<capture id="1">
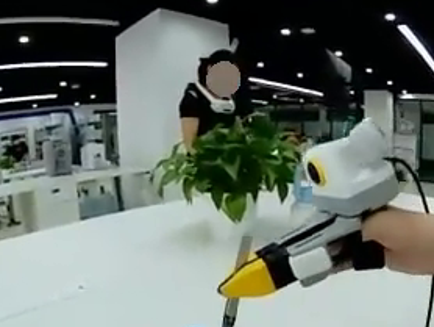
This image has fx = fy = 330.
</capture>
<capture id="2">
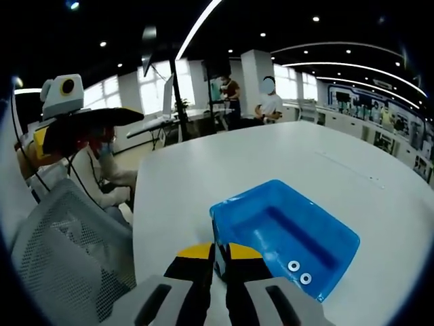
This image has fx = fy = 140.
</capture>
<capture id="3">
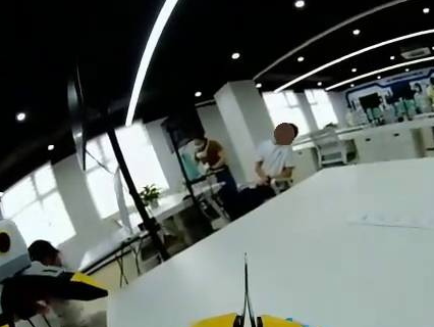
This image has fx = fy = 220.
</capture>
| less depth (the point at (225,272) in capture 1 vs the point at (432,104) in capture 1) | The point at (225,272) in capture 1. |
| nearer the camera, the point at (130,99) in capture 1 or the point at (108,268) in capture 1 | The point at (108,268) in capture 1. |
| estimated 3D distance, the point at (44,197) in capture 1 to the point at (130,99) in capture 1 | 5 feet. |
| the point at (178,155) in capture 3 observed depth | 7 feet. |
